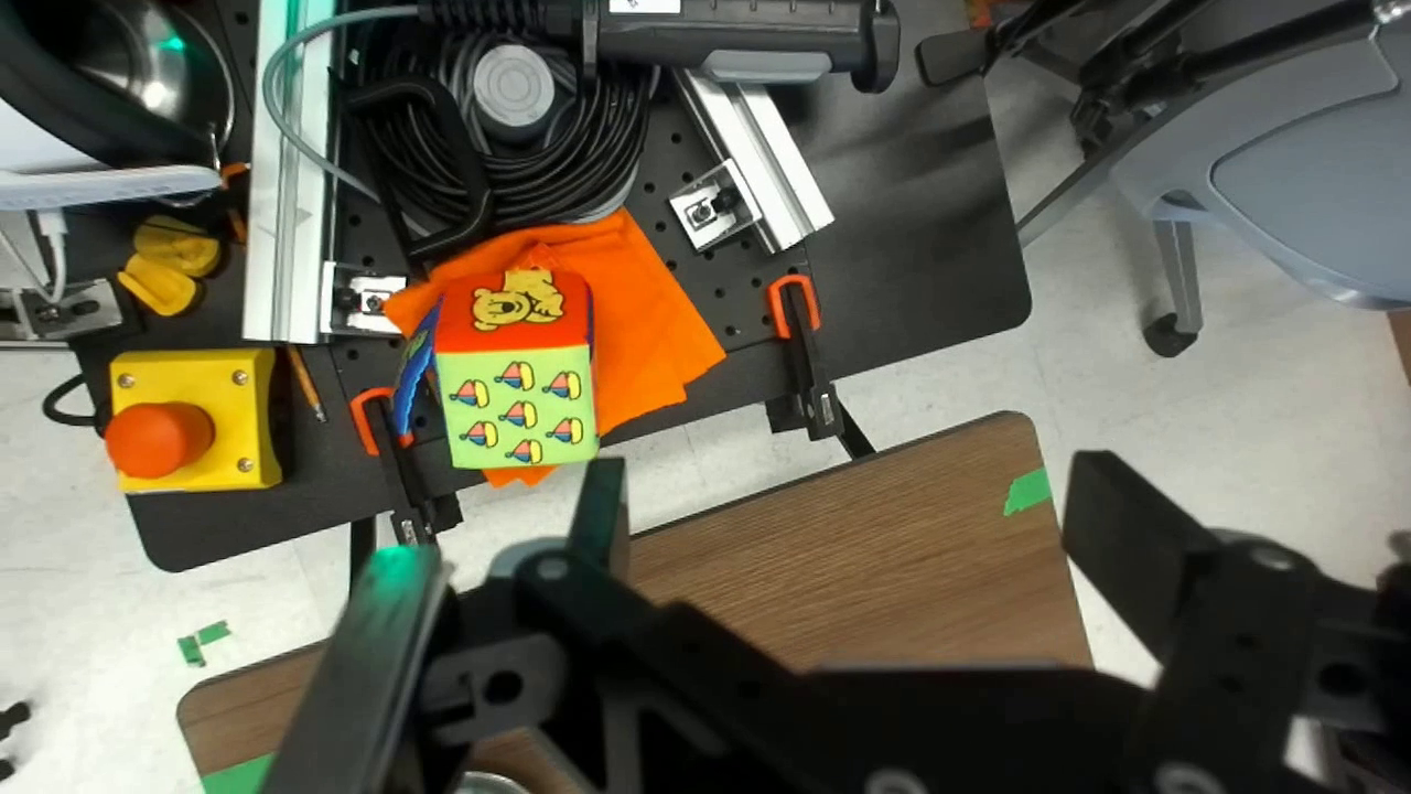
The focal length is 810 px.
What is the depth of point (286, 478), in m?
0.506
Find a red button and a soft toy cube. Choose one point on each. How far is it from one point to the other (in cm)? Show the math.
Red button: at (159, 440), depth ≈ 43.0 cm
Soft toy cube: at (517, 375), depth ≈ 41.7 cm
Difference across the image ≈ 19.6 cm
Depth difference = 43.0 - 41.7 = 1.3 cm
Distance = sqrt(difference across the image^2 + depth difference^2) = sqrt(19.6^2 + 1.3^2) = 19.6 cm
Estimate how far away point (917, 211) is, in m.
0.565
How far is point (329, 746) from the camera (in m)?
0.082
